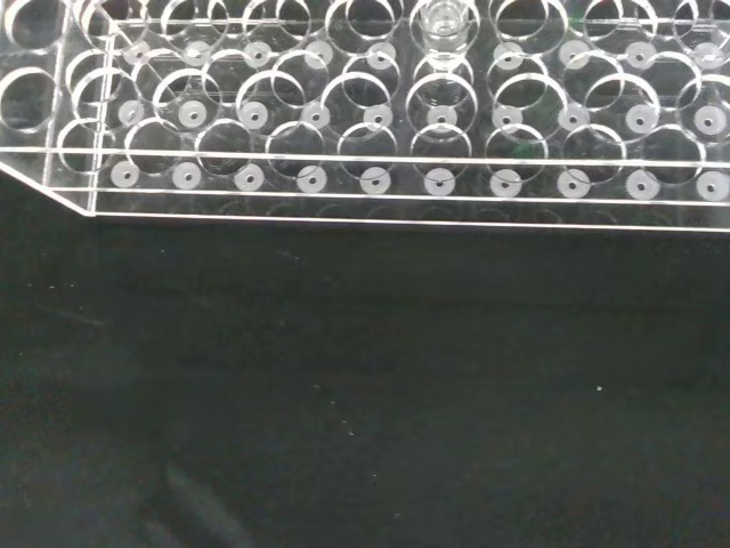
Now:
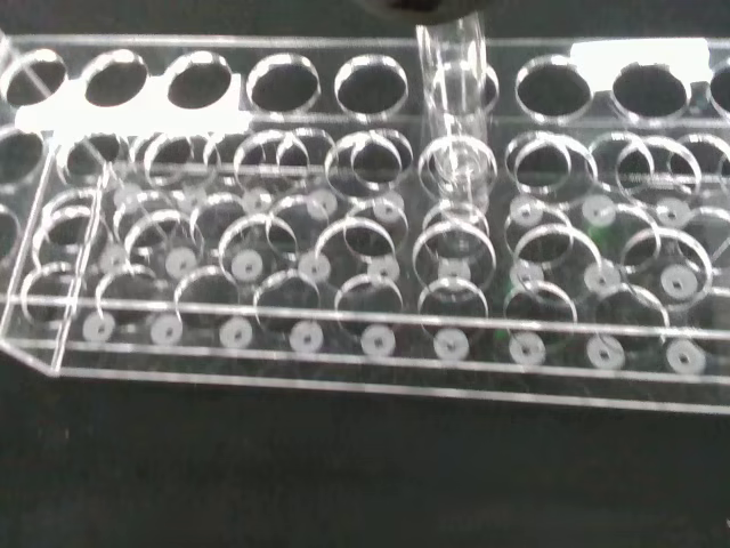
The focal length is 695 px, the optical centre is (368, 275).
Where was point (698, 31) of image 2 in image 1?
out of view
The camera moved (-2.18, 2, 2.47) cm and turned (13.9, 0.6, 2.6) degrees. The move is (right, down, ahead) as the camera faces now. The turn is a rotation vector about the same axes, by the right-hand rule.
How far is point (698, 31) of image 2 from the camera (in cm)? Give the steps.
Match in image 1: out of view, so can't triangulate
Depth ≈ 27.4 cm
